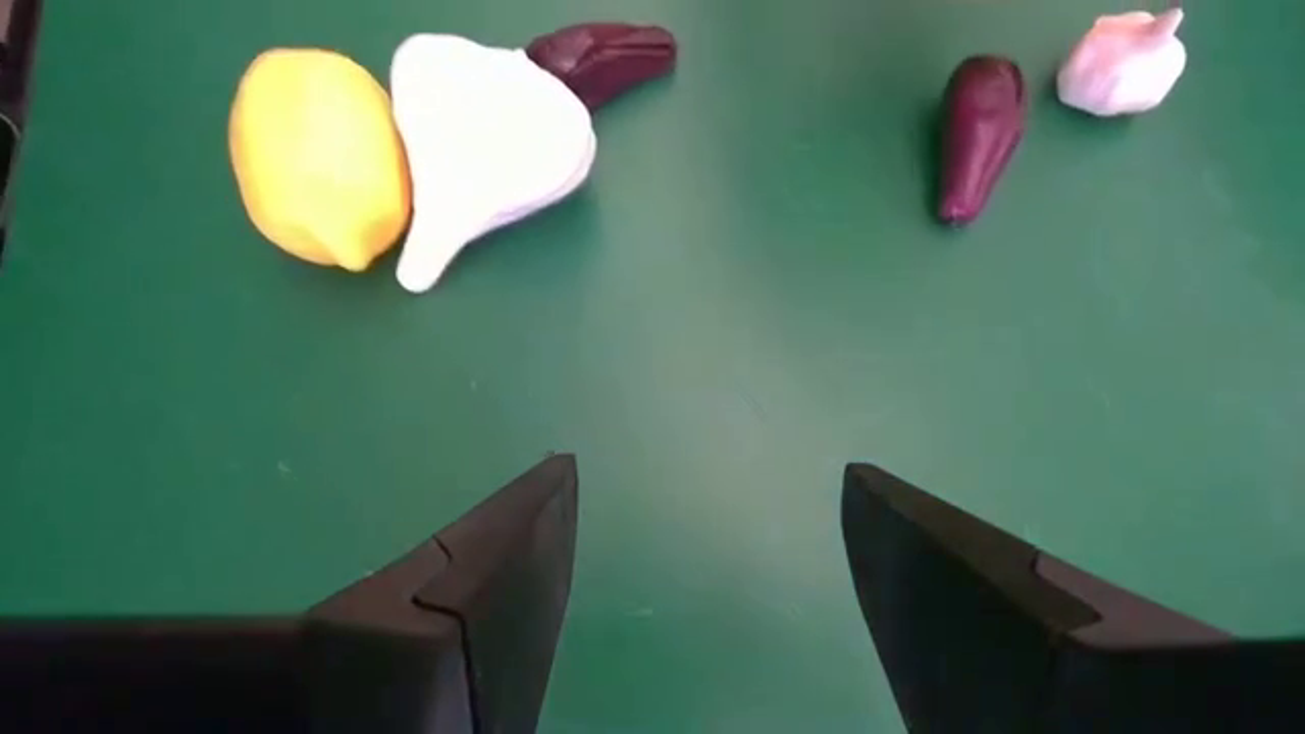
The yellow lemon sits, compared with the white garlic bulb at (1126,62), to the left in the photo.
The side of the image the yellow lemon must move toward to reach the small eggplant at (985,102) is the right.
